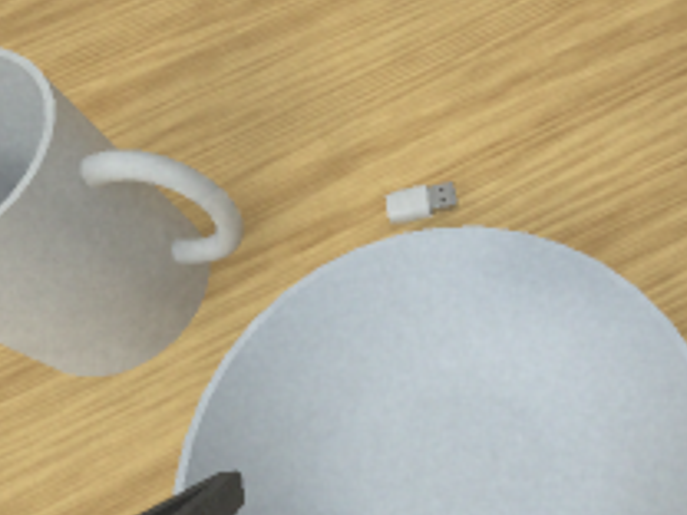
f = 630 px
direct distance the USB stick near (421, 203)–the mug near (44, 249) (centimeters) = 13.7
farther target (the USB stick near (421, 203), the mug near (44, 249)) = USB stick
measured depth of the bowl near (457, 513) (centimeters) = 21.5
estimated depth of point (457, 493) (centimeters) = 21.9
